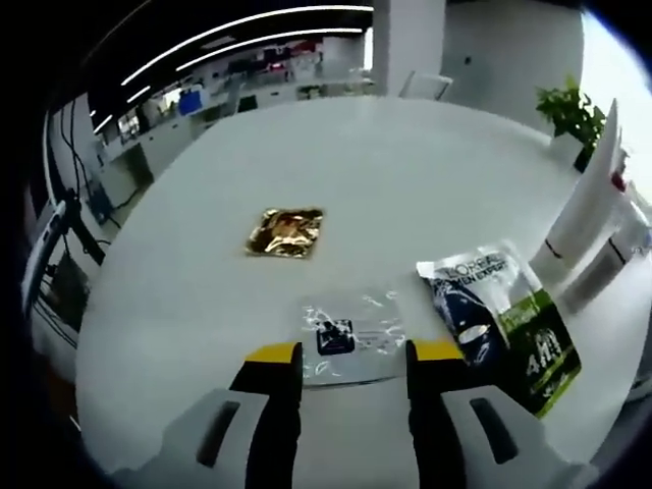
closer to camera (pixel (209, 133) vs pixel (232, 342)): pixel (232, 342)
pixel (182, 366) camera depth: 4 inches
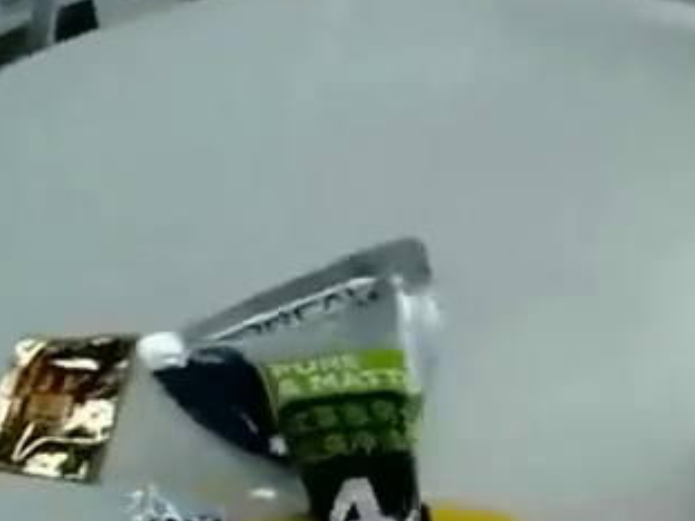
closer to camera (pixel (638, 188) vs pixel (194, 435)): pixel (194, 435)
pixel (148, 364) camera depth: 6 inches
